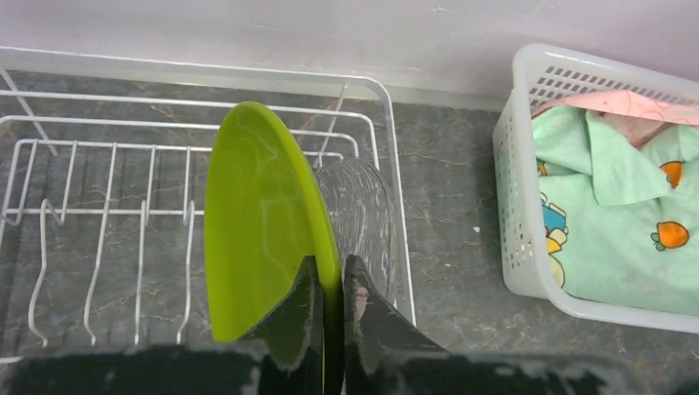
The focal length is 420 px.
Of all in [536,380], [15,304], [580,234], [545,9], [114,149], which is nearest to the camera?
[536,380]

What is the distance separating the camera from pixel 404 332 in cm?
8.2

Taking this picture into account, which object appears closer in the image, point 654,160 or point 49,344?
point 49,344

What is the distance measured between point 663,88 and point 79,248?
0.586 m

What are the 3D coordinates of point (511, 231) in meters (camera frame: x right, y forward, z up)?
(0.155, 0.406, -0.033)

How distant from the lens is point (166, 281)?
0.347 meters

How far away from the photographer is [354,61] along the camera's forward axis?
0.463 meters

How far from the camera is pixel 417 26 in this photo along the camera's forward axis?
1.398 ft

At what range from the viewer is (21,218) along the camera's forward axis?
33.8 cm

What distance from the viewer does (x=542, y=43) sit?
462mm

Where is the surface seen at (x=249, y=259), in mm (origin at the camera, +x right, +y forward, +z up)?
(-48, 202, -30)

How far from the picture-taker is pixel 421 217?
1.420 ft

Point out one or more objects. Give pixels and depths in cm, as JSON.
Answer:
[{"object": "white dish rack", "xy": [155, 75], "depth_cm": 41.7}, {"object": "lime-green plate", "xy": [257, 222], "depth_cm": 19.4}]

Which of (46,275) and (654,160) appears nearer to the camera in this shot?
(46,275)

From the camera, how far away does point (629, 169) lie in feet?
1.472

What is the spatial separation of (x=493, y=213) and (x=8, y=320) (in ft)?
1.464

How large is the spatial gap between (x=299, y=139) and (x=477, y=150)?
205 mm

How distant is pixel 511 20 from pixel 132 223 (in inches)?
16.08
